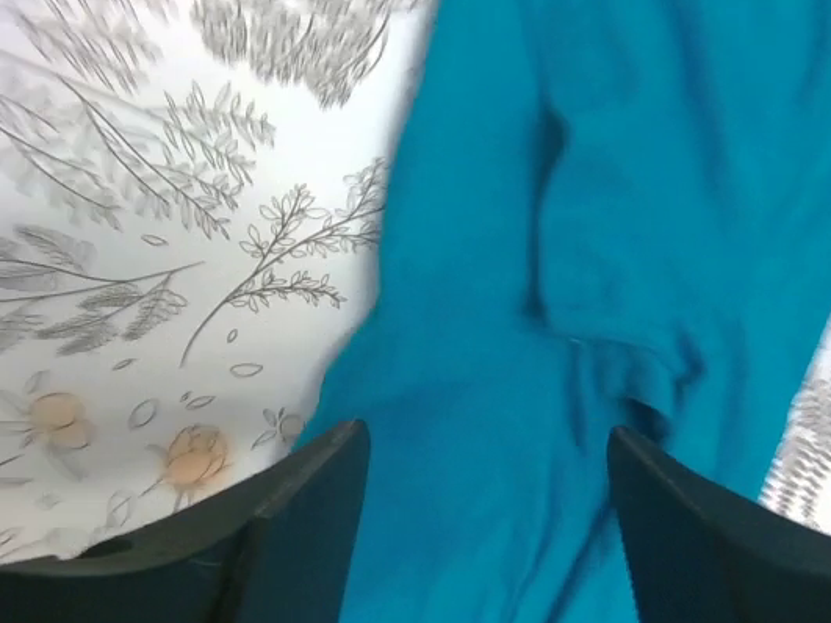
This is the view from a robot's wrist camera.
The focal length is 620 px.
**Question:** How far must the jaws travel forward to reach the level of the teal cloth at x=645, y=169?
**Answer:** 4.7 inches in the pointing direction.

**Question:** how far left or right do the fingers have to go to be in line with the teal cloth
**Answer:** Close to 2.3 inches right.

